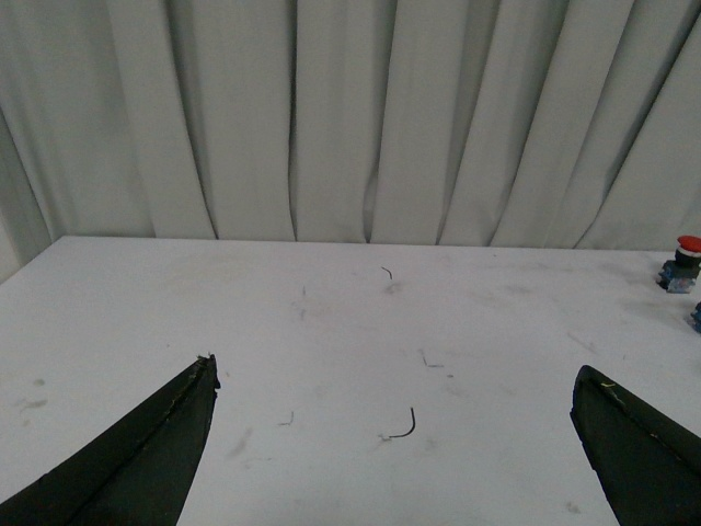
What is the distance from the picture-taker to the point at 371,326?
1.715ft

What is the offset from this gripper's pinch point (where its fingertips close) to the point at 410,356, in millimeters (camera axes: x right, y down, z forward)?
(56, 74, 376)

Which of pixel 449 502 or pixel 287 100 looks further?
pixel 287 100

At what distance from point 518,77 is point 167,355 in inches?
20.74

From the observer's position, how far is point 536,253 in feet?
2.276

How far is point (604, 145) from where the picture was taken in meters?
0.590

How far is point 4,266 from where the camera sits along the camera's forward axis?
579mm

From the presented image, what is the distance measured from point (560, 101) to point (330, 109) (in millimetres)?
289

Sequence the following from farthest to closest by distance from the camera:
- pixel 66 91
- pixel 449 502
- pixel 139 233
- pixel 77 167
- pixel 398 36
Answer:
1. pixel 139 233
2. pixel 77 167
3. pixel 66 91
4. pixel 398 36
5. pixel 449 502

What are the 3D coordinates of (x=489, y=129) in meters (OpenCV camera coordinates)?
(0.181, -0.183, 0.571)

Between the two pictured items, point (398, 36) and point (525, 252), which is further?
point (525, 252)

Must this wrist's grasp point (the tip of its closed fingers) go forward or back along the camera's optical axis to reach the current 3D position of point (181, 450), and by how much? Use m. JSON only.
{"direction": "back", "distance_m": 0.019}

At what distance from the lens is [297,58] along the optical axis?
1.693 ft

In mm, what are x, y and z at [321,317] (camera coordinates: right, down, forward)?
(-36, 58, 534)

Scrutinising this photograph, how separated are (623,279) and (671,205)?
0.464 ft

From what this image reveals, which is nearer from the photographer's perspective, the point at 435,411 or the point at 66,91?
the point at 435,411

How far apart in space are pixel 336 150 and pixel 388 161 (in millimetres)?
71

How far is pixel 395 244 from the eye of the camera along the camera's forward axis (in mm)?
698

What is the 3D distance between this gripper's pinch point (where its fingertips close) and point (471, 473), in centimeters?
30.9

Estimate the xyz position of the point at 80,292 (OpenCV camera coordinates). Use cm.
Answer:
(-34.9, 2.9, 55.9)

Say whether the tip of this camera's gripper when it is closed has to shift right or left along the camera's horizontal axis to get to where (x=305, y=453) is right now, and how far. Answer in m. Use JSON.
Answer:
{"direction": "left", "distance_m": 0.048}

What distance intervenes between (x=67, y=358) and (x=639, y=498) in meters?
0.518

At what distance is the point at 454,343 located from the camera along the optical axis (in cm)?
50.1

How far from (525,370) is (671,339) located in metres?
0.210

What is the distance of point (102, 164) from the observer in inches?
23.85

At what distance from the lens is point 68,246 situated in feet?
2.168

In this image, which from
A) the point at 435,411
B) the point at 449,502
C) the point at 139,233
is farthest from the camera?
the point at 139,233
